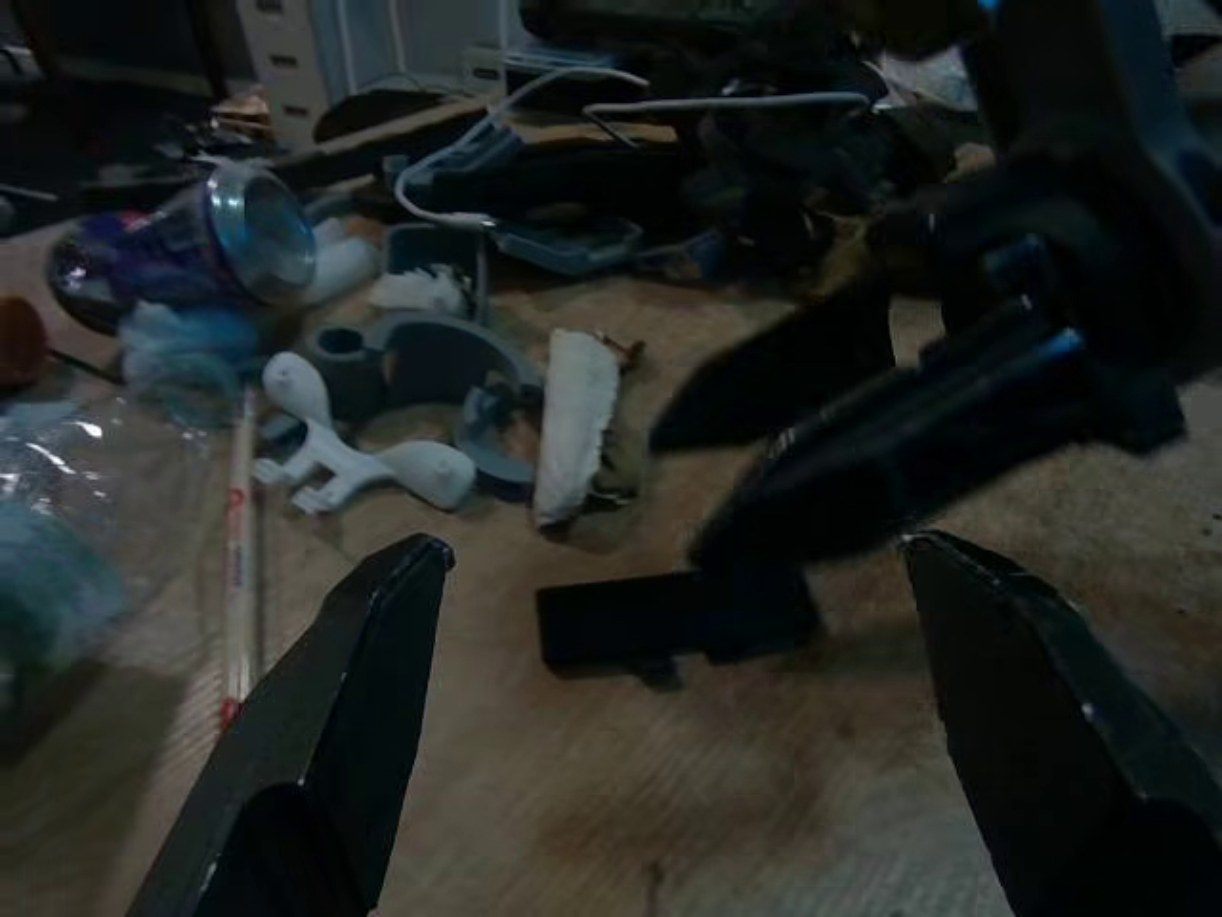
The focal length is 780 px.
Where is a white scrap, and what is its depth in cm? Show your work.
Pixel: (583, 371)
Opposite edges: (543, 427), (602, 433)
Size in the image = √((602 − 543)² + (433 − 427)²) = 59 px
True size ≈ 2.2 cm
Distance from the camera = focal length × true size / size in the image = 780 × 2.2 / 59 = 29.1 cm
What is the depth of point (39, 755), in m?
0.21
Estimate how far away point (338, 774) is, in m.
0.07
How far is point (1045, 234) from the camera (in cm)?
15.2
